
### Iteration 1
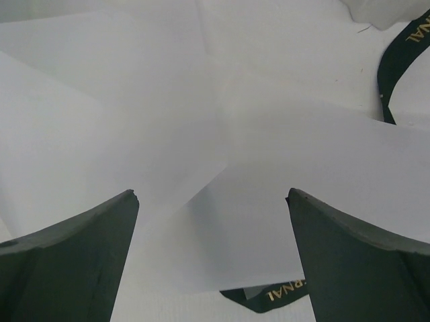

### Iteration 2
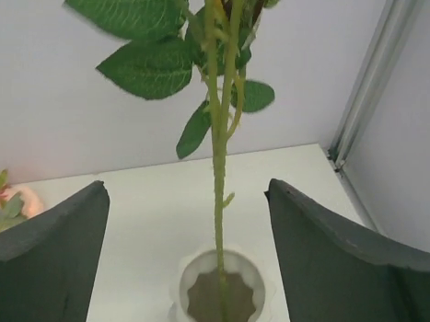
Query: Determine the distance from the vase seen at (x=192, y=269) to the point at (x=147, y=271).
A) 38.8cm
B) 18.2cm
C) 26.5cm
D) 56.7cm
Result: C
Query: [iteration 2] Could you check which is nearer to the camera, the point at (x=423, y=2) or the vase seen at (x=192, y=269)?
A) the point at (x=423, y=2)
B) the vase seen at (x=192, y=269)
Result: B
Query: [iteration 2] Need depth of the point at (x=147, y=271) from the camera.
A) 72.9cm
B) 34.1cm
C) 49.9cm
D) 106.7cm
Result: C
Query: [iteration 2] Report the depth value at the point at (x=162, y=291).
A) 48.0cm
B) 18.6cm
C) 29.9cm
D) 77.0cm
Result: A
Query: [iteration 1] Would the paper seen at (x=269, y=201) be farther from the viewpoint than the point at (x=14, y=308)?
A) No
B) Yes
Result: B
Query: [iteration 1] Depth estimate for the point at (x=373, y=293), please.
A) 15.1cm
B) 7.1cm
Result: B
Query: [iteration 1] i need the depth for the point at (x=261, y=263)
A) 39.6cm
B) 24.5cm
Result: B
